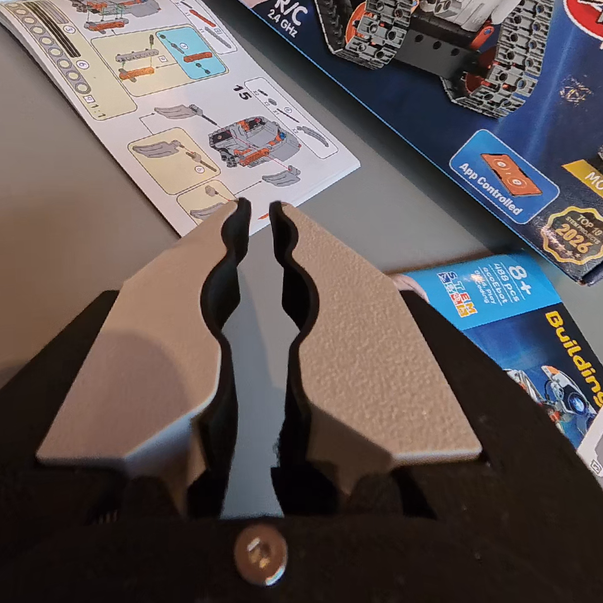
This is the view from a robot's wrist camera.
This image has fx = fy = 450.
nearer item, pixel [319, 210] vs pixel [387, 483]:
pixel [387, 483]
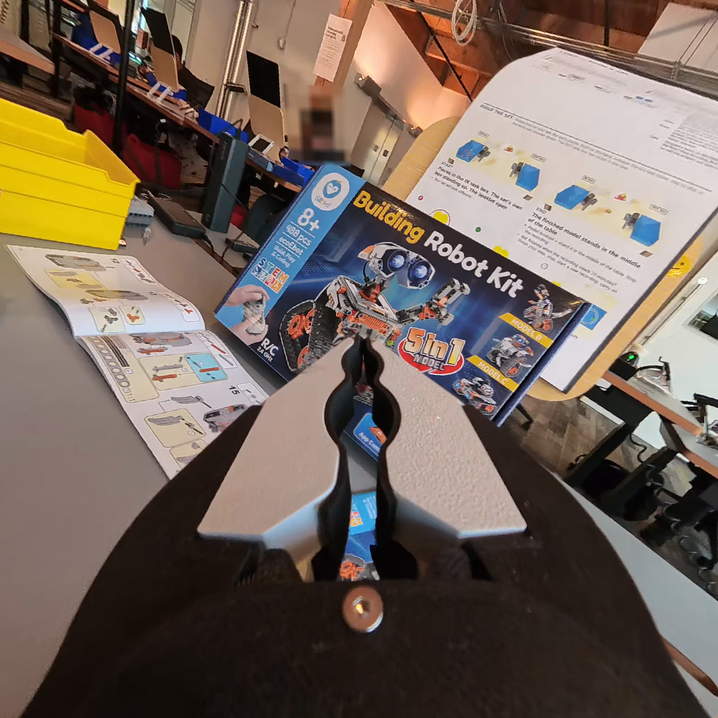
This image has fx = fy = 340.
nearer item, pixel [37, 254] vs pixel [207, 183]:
pixel [37, 254]
